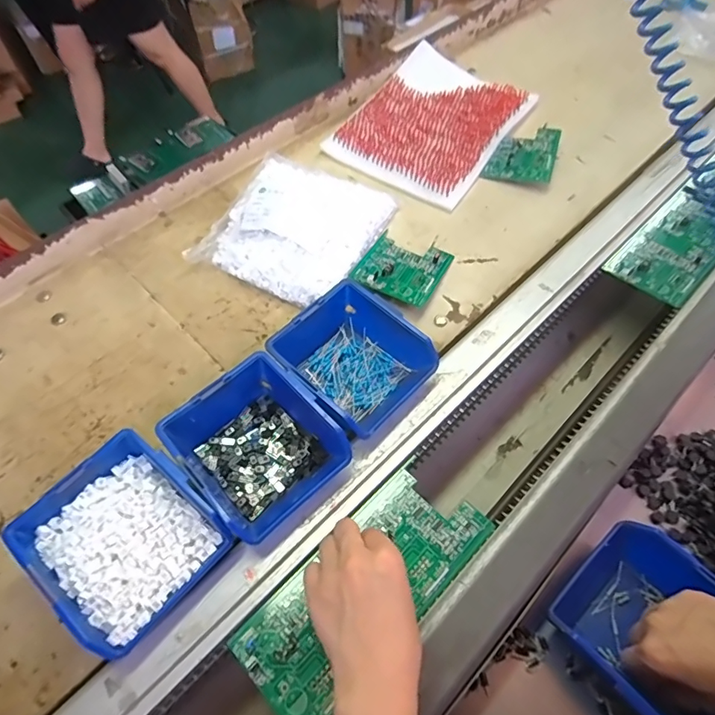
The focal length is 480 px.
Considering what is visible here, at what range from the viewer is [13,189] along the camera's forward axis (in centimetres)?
179.7

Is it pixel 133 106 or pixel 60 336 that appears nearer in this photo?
pixel 60 336

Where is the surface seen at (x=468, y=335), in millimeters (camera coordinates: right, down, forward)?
(120, -24, 520)

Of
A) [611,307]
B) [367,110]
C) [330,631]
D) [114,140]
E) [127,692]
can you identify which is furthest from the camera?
[114,140]

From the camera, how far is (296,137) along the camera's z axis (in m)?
0.71

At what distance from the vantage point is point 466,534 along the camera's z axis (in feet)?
1.36

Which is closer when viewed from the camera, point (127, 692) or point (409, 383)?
point (127, 692)

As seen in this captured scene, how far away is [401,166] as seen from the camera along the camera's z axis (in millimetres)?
671

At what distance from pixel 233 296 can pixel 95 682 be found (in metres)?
0.37

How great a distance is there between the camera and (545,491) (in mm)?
421

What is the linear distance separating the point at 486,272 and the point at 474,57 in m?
0.50

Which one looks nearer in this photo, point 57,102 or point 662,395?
point 662,395

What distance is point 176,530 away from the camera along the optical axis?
1.284 feet

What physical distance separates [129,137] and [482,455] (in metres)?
2.12

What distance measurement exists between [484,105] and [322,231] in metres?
0.37

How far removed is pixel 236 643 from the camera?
37.5 centimetres

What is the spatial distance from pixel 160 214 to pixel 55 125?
2.16 m

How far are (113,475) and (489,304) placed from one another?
42.7 cm

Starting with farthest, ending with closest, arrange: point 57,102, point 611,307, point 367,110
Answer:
point 57,102, point 367,110, point 611,307

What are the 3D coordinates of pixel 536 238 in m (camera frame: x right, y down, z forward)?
(0.230, -0.152, 0.617)

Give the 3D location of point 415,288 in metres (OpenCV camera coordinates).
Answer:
(0.066, -0.079, 0.552)

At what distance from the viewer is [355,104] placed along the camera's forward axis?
75.5 cm

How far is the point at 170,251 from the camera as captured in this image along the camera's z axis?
1.944 ft
